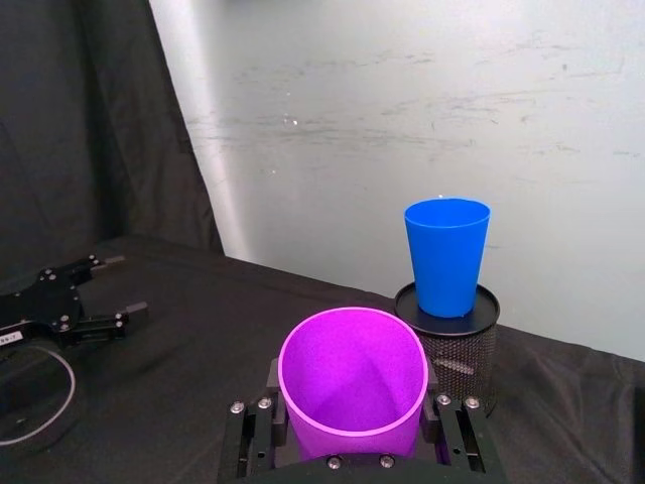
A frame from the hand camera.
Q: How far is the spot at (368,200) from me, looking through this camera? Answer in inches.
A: The camera is 33 in from the spot at (368,200).
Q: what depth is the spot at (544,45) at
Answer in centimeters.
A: Roughly 56 cm from the viewpoint.
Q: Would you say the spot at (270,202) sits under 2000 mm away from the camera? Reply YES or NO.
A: YES.
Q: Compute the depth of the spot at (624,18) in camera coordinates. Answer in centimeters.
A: Depth: 50 cm.
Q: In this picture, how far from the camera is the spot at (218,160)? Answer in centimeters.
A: Estimated at 103 cm.
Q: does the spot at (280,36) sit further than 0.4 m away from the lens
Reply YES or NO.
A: YES.
